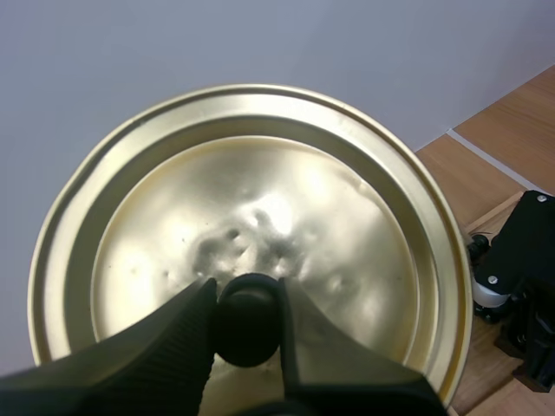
### Answer this for the image: the surface at (349, 126) closer to the camera than the surface at (349, 42)? True or false?
True.

### What's the camera depth reading for the lid near (260, 199)? Use centimetres. A rough figure will do.
15 centimetres.

### Estimate the camera's range to the surface at (146, 212). Use centimetres. A rough figure will do.
15 centimetres.

### Of the two, the surface at (5, 257) and the surface at (296, 239), which one is farther back?
The surface at (5, 257).

### i need the depth for the surface at (407, 295)
Use centimetres. A rough figure will do.
15 centimetres.

